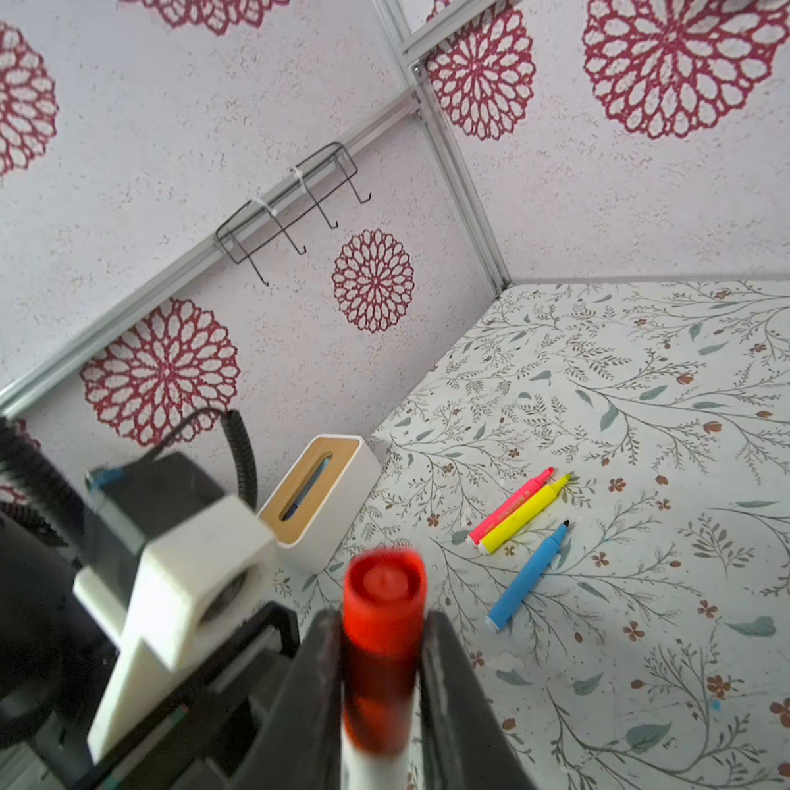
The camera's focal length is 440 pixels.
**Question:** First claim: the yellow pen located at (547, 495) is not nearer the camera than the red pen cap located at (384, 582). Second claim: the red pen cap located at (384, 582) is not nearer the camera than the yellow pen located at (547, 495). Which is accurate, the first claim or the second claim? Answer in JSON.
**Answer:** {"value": "the first claim"}

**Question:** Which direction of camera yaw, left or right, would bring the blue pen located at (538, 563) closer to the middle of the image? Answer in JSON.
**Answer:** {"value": "right"}

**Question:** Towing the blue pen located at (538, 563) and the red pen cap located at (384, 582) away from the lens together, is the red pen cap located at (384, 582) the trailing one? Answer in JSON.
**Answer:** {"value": "yes"}

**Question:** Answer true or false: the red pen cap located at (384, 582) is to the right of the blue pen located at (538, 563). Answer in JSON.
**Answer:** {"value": "false"}

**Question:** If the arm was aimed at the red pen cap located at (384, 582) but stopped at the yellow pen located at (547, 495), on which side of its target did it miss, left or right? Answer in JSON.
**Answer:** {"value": "right"}

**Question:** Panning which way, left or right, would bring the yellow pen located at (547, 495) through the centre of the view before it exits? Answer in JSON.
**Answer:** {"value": "right"}

